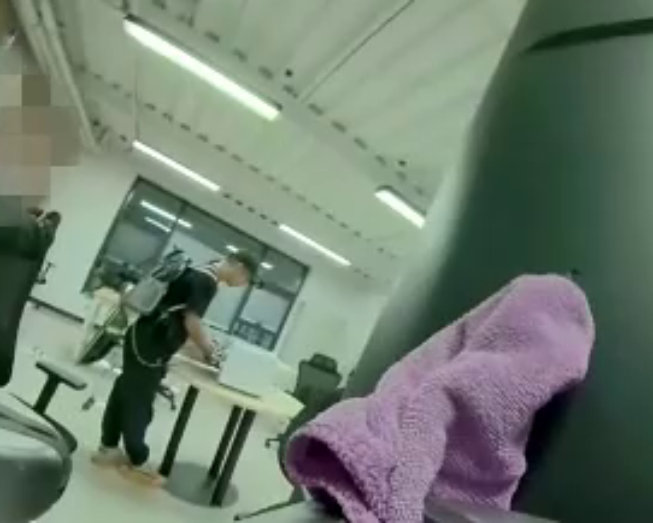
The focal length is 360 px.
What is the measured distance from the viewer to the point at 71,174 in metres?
4.658

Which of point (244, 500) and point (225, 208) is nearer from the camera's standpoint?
point (244, 500)

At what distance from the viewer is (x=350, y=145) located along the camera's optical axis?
297.1cm

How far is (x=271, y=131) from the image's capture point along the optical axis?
3375 mm

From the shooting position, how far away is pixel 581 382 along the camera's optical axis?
105 millimetres

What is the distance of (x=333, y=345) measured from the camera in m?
4.788

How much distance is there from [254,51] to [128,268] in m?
3.576

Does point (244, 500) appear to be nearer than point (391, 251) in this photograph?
Yes

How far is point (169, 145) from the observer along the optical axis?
4.111 metres

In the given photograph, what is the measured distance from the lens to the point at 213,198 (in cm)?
487.2

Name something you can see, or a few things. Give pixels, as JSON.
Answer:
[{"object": "cloth", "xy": [456, 389]}]

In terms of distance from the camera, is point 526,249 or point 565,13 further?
point 565,13

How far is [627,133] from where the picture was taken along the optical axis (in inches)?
5.40

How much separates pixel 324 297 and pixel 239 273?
270.5 cm

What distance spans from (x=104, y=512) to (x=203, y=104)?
3.296m

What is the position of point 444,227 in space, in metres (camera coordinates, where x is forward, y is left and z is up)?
(0.204, -0.068, 0.021)

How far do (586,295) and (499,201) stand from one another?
0.246ft

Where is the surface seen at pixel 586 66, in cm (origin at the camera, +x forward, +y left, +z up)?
(17.8, -15.3, 12.6)
